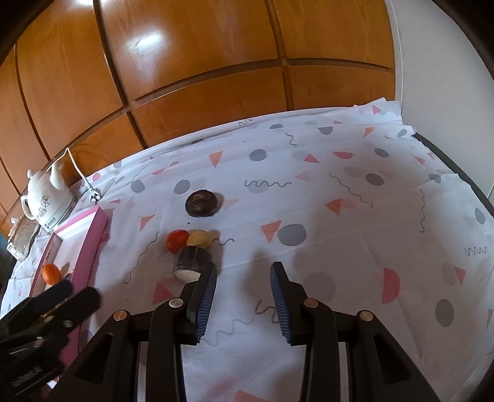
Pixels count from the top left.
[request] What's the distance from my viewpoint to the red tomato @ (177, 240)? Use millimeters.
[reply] Approx. 200 millimeters.
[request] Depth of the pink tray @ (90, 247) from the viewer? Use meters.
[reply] Approx. 0.215 meters.
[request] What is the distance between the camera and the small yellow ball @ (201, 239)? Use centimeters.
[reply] Approx. 19.7 centimeters.
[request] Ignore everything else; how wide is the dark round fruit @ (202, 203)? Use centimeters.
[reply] Approx. 4.3 centimeters.
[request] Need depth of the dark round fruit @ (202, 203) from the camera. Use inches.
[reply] Approx. 9.3 inches.
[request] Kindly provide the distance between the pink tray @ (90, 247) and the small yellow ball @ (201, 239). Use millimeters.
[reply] Approx. 188 millimeters.
